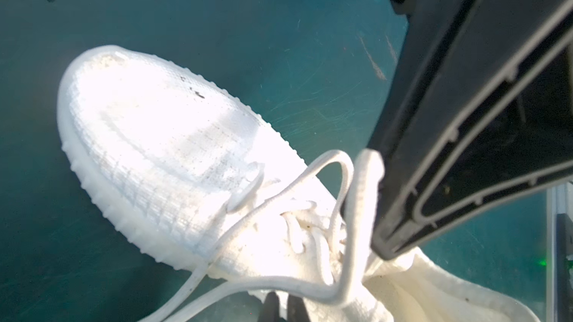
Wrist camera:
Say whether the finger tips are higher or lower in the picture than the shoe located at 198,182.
The finger tips are lower in the picture.
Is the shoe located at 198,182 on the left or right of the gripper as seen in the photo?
Pretty sure it's left.
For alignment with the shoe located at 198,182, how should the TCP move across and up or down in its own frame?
It's 3.7 centimeters to the left and 2.4 centimeters up.
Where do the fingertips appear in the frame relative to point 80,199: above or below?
The fingertips appear below point 80,199 in the frame.
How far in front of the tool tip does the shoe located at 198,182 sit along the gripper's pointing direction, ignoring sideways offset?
Estimated 3.6 centimeters.
